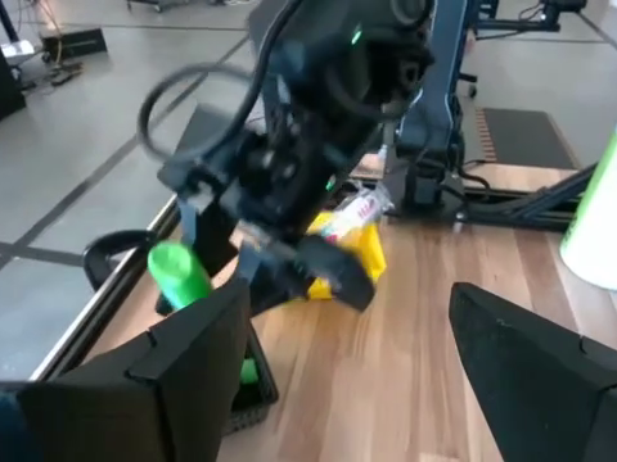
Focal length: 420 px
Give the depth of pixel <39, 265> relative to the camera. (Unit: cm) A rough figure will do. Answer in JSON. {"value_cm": 183}
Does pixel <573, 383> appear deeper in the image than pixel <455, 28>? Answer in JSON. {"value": false}
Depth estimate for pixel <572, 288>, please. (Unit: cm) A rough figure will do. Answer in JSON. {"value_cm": 52}
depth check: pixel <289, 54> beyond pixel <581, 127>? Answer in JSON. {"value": false}
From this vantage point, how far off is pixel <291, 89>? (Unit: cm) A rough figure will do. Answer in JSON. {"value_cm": 25}
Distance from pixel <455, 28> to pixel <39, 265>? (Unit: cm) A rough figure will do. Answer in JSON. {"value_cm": 195}
